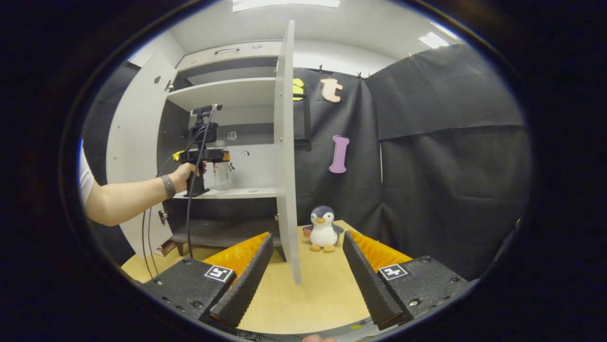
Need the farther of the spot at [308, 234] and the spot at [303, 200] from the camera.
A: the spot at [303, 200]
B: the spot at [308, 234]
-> A
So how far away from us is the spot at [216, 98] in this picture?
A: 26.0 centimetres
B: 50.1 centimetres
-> B
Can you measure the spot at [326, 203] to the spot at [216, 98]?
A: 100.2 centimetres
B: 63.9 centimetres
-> A
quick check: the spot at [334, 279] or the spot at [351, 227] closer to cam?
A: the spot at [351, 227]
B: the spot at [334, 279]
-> B
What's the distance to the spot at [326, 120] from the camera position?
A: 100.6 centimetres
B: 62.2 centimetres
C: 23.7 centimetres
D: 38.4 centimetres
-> A
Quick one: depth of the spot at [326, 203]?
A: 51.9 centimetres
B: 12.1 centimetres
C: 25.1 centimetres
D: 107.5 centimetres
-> D
